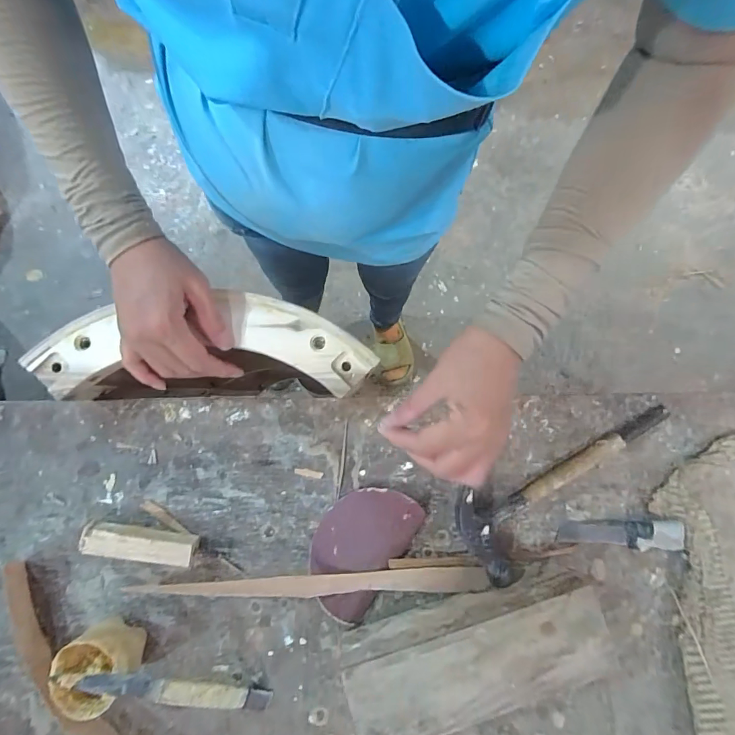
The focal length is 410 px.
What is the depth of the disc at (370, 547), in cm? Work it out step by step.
Edge pixels: (403, 492), (324, 611)
Real size across the view ≈ 13.0 cm
Size in the image = √((403 - 324)² + (611 - 492)²) = 143 px
Distance = focal length · real size / size in the image = 410 · 13.0 / 143 = 37.3 cm
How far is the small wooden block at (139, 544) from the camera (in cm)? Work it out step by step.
Edge pixels: (80, 535), (195, 551)
Real size across the view ≈ 10.3 cm
Size in the image = √((195 - 80)² + (551 - 535)²) = 116 px
Distance = focal length · real size / size in the image = 410 · 10.3 / 116 = 36.4 cm
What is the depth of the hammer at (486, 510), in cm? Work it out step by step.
Edge pixels: (663, 405), (494, 586)
Real size across the view ≈ 23.4 cm
Size in the image = √((663 - 494)² + (586 - 405)²) = 248 px
Distance = focal length · real size / size in the image = 410 · 23.4 / 248 = 38.7 cm
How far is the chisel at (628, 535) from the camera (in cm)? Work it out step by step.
Edge pixels: (556, 535), (685, 535)
Real size across the view ≈ 12.2 cm
Size in the image = 685 - 556 = 129 px
Distance = focal length · real size / size in the image = 410 · 12.2 / 129 = 38.8 cm
